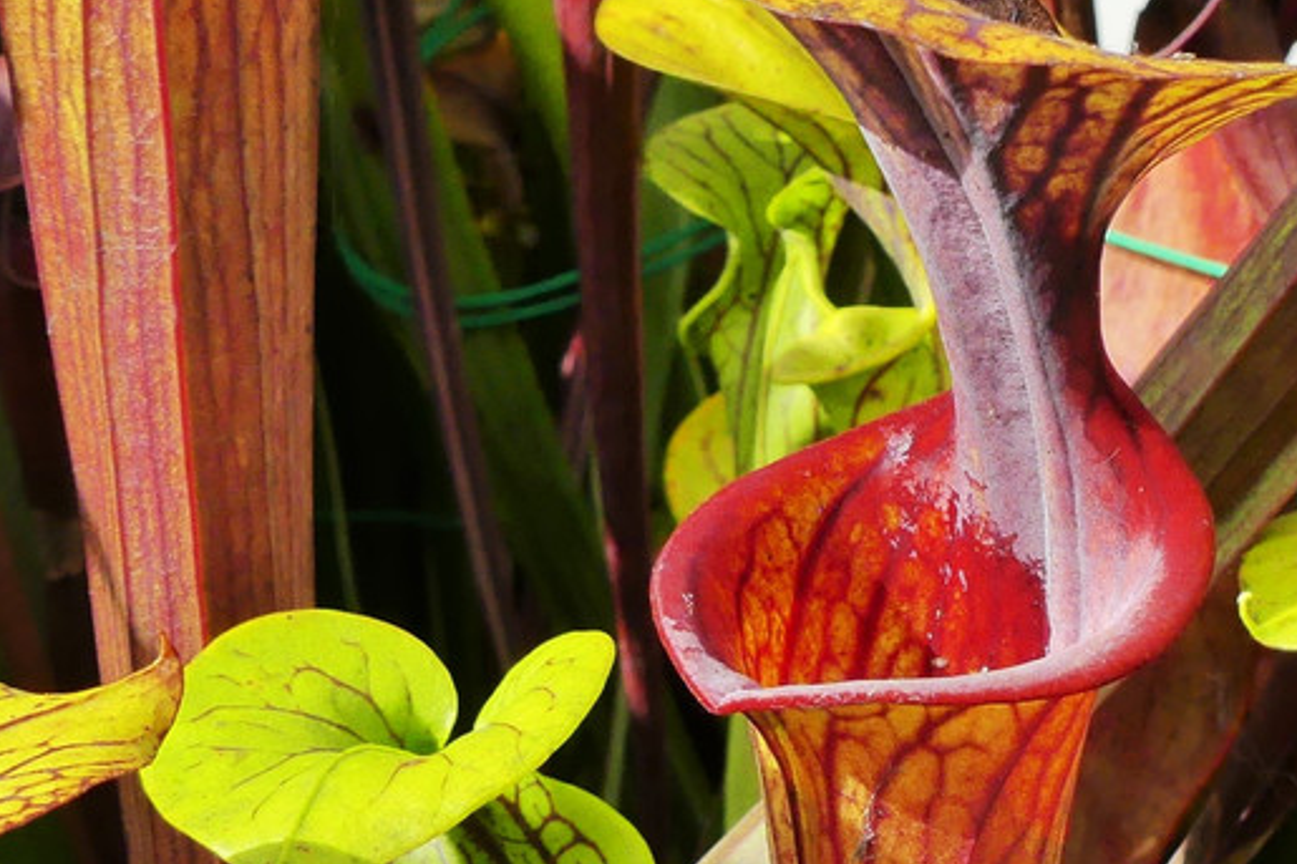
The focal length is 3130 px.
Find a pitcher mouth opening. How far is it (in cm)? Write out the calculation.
Pixel: (915, 583)
Edges: (653, 593), (1212, 568)
Size in the image = √((1212 − 653)² + (593 − 568)²) = 560 px
Real size ≈ 7.5 cm
Depth = focal length × real size ÷ size in the image = 3130 × 7.5 ÷ 560 = 41.9 cm
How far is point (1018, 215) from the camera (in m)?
0.38
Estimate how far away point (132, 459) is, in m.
0.41
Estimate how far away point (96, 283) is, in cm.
40.9
